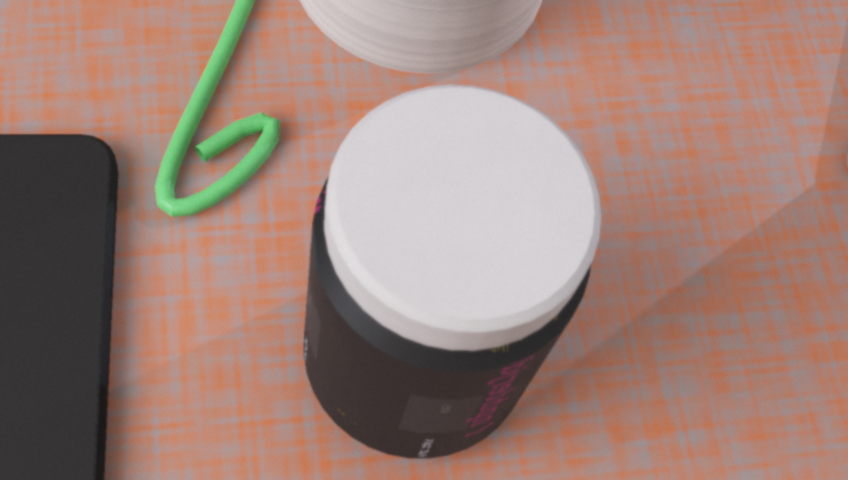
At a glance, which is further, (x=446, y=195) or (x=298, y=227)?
(x=298, y=227)

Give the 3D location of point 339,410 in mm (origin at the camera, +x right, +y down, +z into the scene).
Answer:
(-22, 45, 302)

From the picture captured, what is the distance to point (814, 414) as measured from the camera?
340 millimetres

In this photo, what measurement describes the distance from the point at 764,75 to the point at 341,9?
0.482 feet

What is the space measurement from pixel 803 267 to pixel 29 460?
0.775ft

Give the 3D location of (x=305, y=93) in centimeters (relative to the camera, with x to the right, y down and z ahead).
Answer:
(-3.8, -4.7, 36.6)

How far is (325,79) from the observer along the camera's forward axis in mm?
369

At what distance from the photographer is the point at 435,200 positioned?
0.795ft

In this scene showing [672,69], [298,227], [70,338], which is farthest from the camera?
[672,69]

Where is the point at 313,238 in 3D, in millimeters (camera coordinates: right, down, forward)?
(-25, 0, 257)

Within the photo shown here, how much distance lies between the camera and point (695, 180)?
370 mm

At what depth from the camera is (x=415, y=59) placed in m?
0.37

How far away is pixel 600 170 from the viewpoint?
0.37m

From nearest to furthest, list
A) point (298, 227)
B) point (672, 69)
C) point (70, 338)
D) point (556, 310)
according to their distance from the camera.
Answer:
point (556, 310) → point (70, 338) → point (298, 227) → point (672, 69)

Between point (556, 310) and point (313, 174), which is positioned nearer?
point (556, 310)

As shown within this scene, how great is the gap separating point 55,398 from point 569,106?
0.18m

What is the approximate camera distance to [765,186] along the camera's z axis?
37.2cm

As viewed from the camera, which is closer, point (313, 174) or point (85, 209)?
point (85, 209)

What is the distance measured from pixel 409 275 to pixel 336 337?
37mm

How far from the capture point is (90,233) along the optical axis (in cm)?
32.8

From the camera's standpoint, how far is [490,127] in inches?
9.91

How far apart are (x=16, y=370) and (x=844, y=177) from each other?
0.866ft

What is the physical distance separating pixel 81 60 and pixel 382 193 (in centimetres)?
16.3
